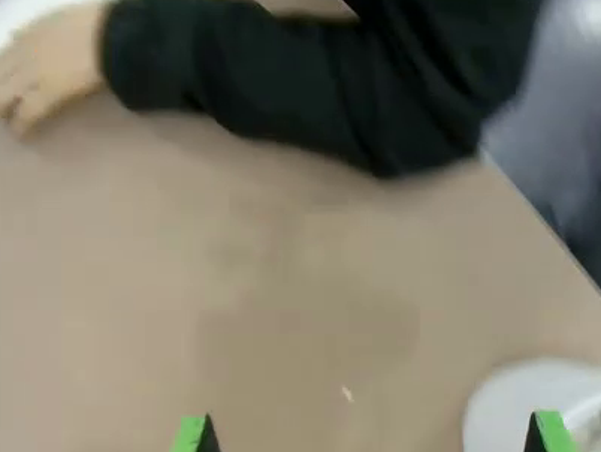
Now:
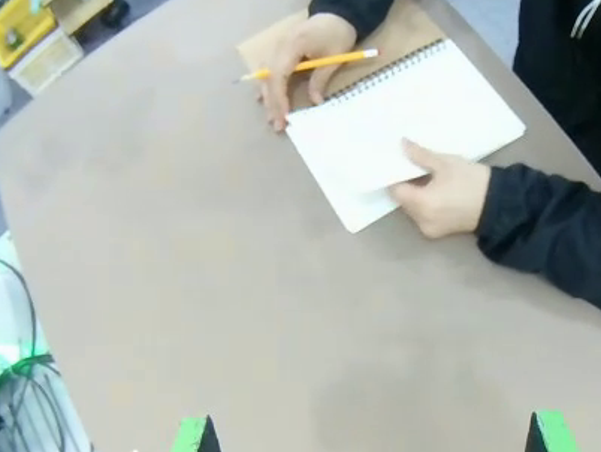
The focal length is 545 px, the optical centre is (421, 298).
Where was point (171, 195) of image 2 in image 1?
out of view
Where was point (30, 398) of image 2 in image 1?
out of view
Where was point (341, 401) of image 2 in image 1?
[61, 327]
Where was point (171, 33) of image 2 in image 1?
out of view
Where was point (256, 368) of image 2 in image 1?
out of view
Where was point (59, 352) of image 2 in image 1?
out of view
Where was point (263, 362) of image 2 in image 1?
out of view
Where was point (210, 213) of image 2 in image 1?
out of view
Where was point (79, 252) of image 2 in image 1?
out of view
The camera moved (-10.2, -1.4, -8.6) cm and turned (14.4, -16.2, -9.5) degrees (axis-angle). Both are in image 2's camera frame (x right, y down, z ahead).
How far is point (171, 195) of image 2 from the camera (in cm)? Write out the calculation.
Same point in image 1: out of view, so can't triangulate
Depth ≈ 53.3 cm
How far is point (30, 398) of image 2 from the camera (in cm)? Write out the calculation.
Same point in image 1: out of view, so can't triangulate
Depth ≈ 62.5 cm
